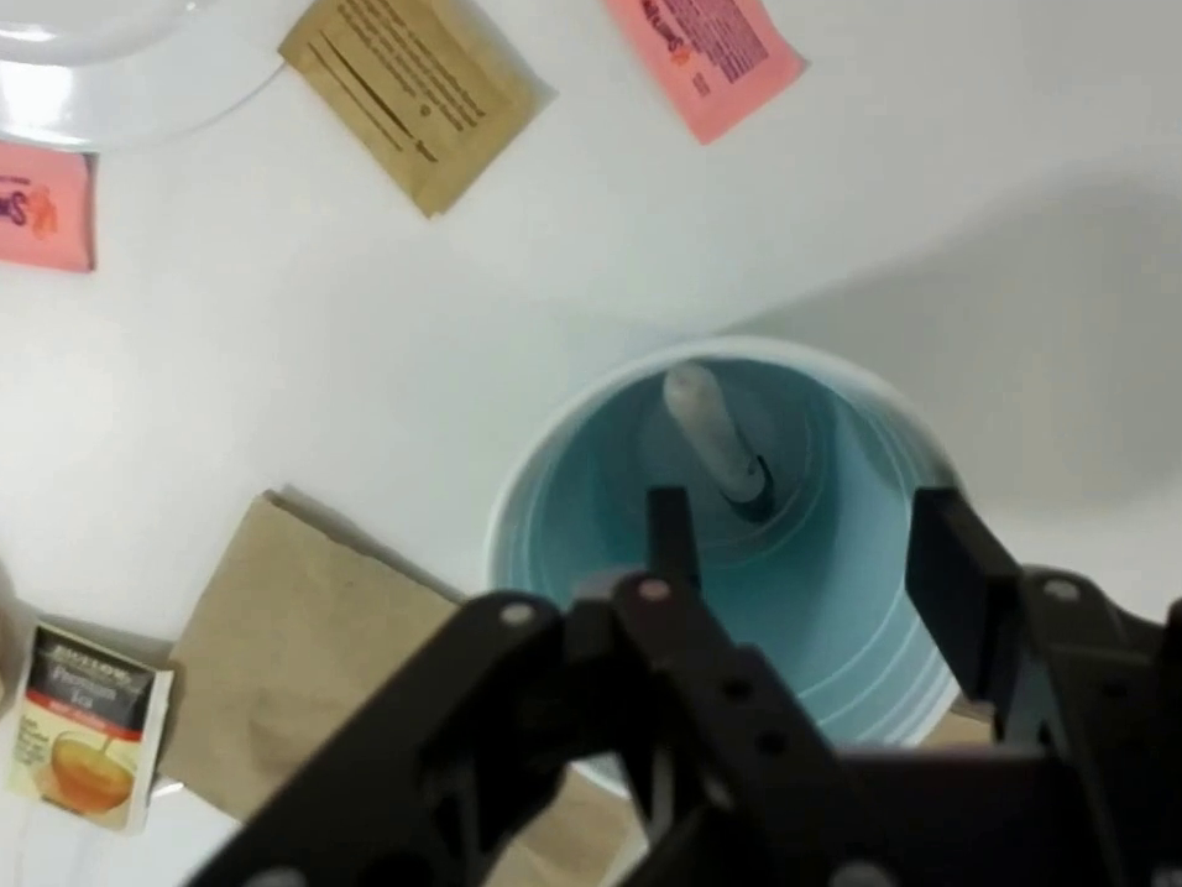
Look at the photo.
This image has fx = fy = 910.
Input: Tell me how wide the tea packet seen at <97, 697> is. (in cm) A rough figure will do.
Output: 5
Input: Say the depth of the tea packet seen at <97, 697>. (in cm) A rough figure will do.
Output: 30
